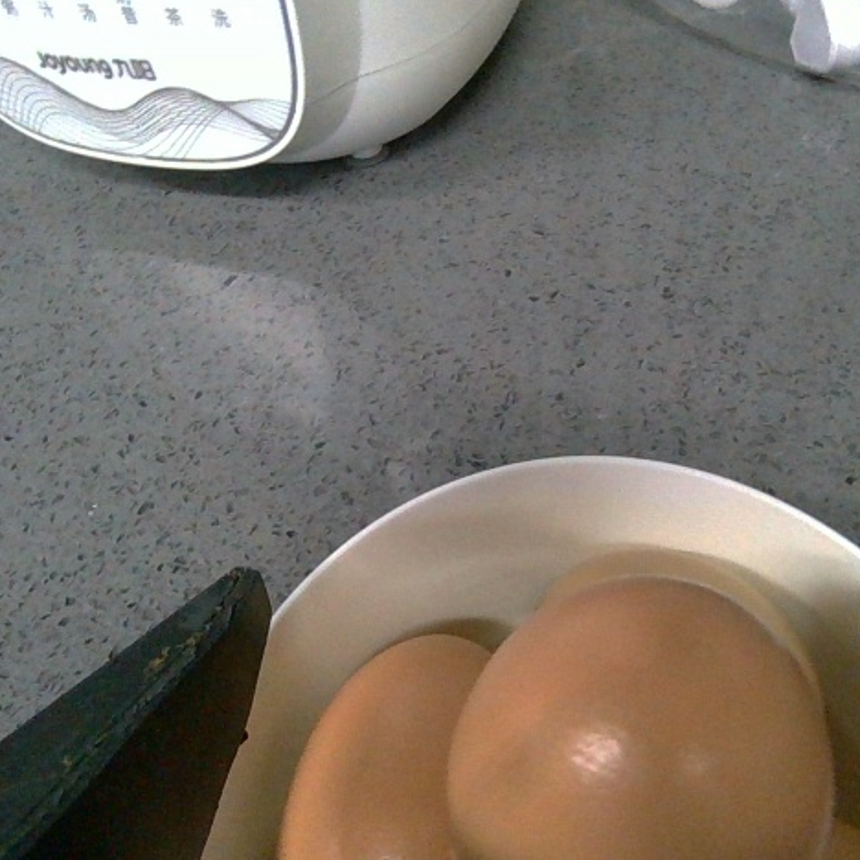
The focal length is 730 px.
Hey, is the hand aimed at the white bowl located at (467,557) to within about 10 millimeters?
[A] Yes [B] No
B
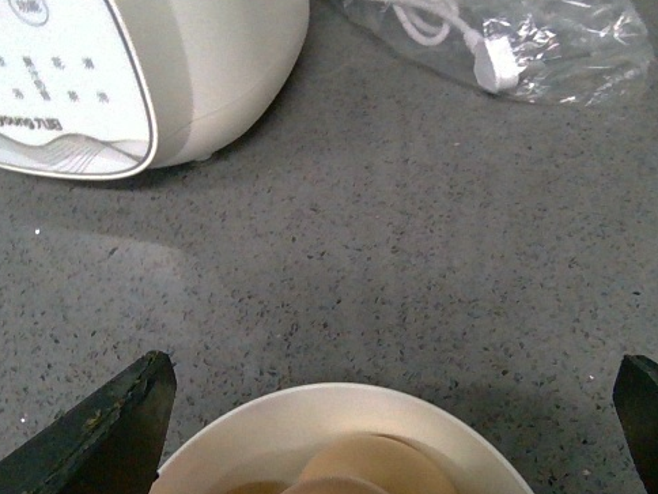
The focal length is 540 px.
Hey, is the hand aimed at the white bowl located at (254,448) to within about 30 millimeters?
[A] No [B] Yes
A
